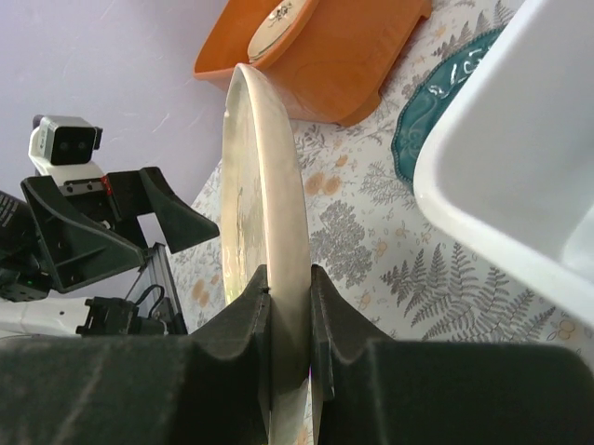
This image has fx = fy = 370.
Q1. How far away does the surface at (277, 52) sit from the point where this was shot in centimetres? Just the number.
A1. 40.6

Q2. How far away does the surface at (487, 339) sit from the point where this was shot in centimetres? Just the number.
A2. 28.3

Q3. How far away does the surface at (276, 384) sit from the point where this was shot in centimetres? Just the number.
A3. 10.7

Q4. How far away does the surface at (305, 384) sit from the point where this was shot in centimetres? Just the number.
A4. 11.5

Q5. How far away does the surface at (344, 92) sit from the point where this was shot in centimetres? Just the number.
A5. 47.5

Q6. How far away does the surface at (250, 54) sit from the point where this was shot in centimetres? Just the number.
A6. 68.1

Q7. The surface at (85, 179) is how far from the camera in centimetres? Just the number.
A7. 36.1

